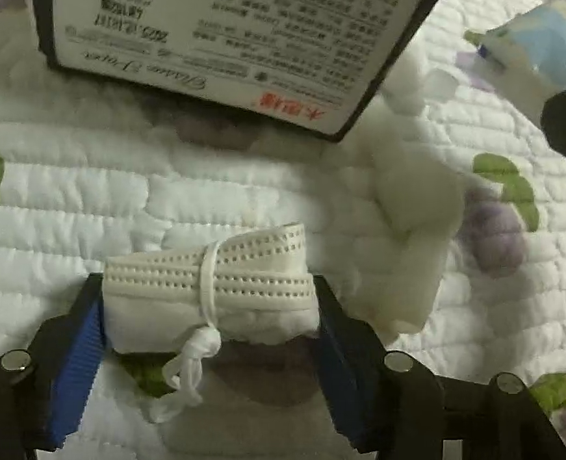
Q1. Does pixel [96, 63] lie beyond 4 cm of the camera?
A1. yes

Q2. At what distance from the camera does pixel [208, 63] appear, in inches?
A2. 4.2 in

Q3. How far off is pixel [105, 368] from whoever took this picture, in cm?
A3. 10.0 cm

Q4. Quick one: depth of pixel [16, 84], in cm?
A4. 10.9 cm

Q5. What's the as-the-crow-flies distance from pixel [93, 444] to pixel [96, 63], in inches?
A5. 4.5 in

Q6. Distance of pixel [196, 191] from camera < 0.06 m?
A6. no

